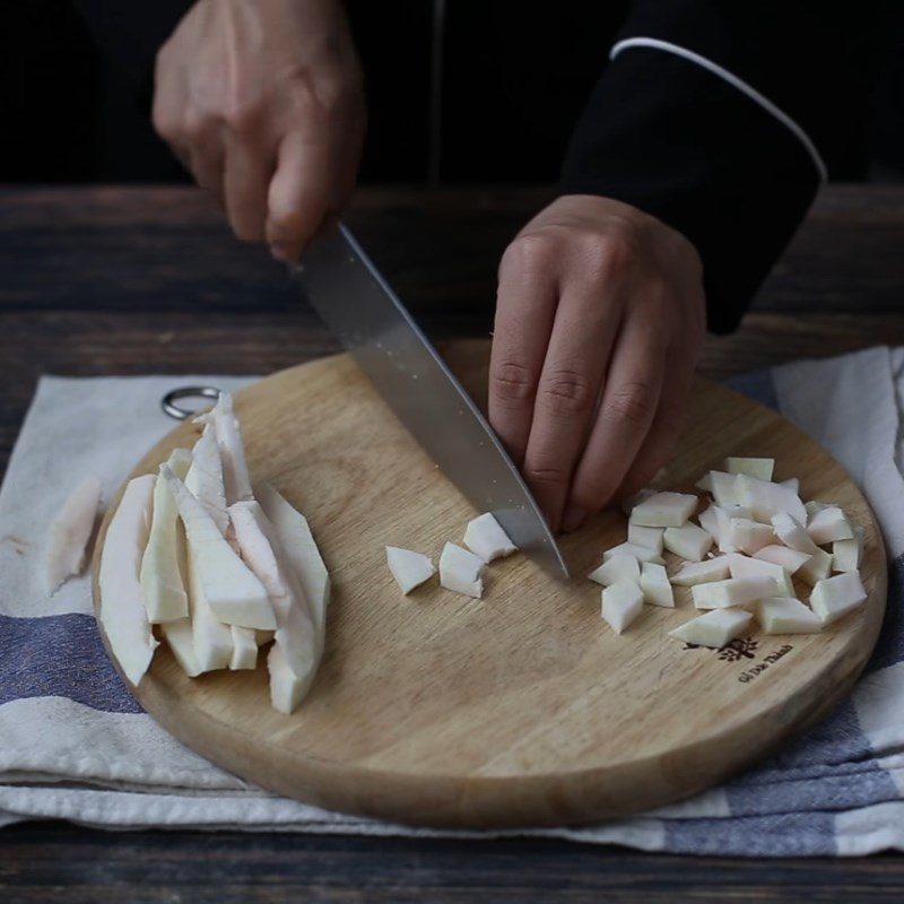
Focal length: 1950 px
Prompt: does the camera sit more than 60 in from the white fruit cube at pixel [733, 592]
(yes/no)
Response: no

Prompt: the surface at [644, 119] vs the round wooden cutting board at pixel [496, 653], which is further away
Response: the surface at [644, 119]

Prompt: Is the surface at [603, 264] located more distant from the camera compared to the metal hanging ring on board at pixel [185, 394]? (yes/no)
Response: no

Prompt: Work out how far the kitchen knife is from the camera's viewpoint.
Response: 30.8 in

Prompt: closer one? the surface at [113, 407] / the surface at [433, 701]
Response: the surface at [433, 701]

